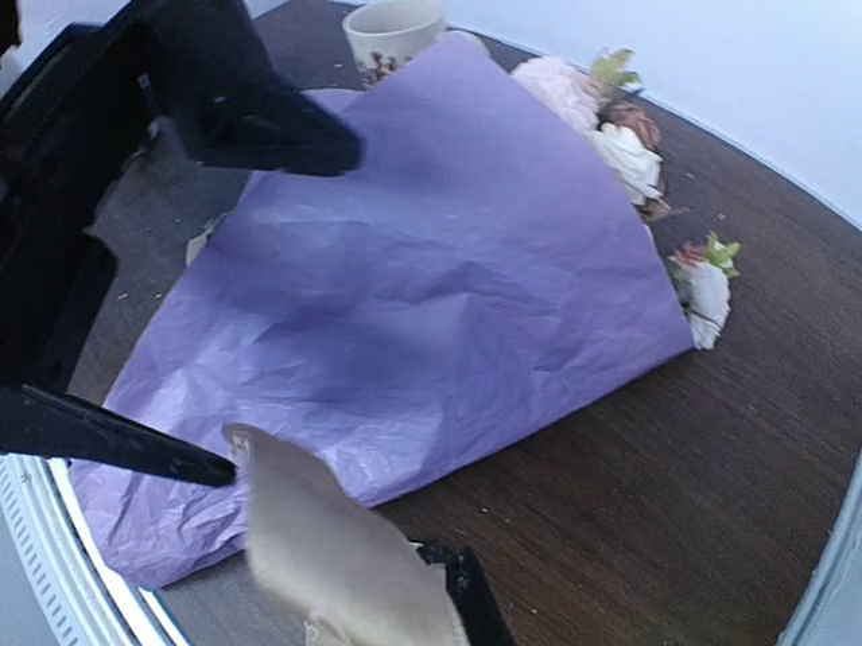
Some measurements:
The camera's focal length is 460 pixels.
1. How much more must the gripper move forward for its fingers to be level with the mug?
[a] 344mm
[b] 160mm
[c] 35mm
[d] 74mm
a
2. hmm, the mug... left of my hand or right?
[a] right
[b] left
b
3. How much do I need to move up or down, in my own frame, to center the gripper on the mug?
[a] up 167mm
[b] down 167mm
a
